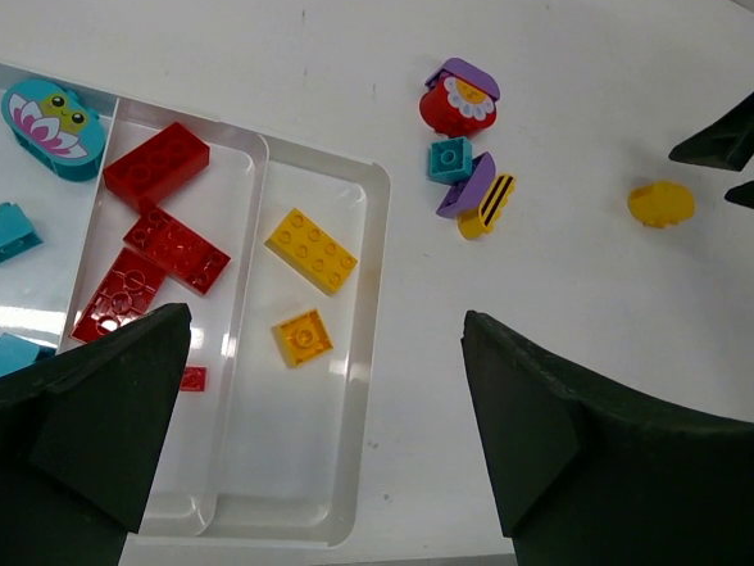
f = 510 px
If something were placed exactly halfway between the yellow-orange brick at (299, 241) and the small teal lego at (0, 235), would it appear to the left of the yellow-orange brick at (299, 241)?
Yes
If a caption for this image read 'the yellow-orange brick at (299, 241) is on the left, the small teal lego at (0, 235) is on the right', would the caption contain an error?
Yes
